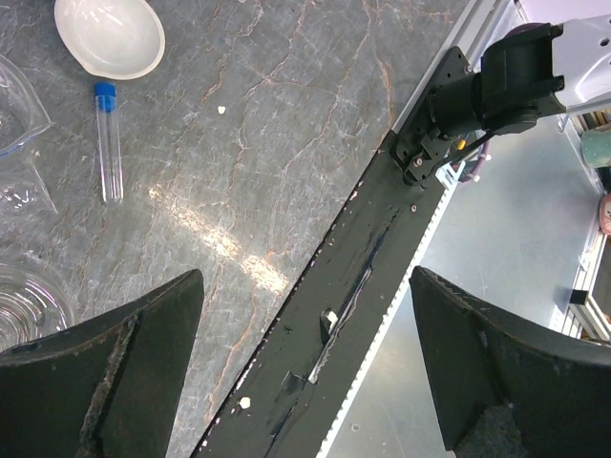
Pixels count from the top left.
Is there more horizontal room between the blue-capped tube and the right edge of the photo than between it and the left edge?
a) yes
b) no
a

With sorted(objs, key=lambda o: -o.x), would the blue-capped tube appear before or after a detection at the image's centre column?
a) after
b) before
a

